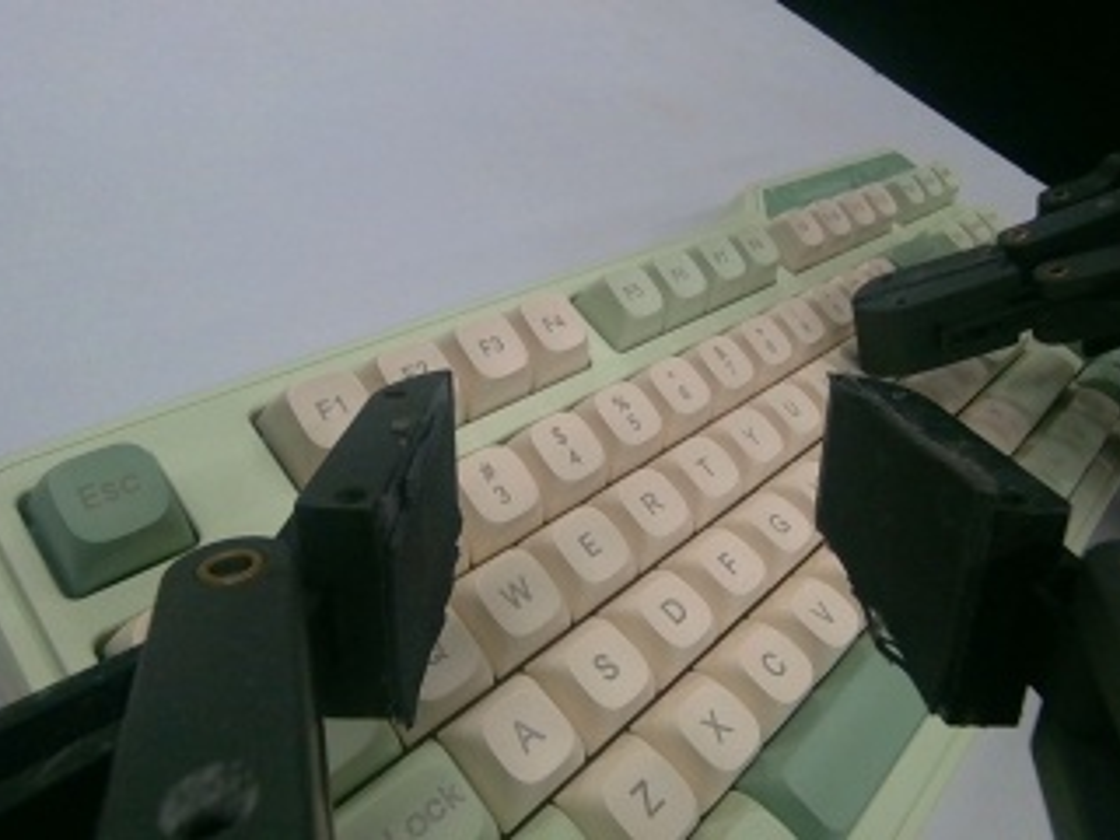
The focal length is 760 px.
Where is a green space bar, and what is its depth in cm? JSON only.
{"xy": [817, 771], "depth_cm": 13.1}
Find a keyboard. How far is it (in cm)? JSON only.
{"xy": [663, 698], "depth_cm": 13.1}
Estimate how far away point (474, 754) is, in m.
0.11
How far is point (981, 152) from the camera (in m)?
0.48
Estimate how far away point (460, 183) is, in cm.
26.7
